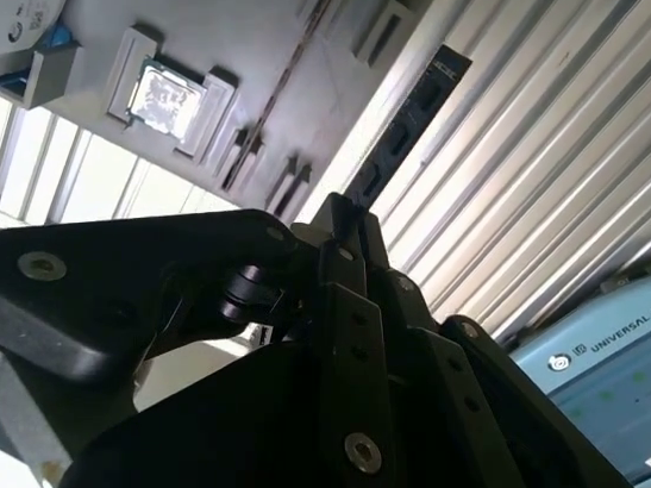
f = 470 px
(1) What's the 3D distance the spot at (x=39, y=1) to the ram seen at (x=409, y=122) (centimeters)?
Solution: 20.5 centimeters
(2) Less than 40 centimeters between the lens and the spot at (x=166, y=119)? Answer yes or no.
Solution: yes
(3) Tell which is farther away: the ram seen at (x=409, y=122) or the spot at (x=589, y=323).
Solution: the spot at (x=589, y=323)
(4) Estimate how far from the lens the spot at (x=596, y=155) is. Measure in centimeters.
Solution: 30.5 centimeters
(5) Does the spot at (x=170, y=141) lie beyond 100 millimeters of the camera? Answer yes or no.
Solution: yes
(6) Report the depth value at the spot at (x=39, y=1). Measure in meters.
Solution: 0.229 meters
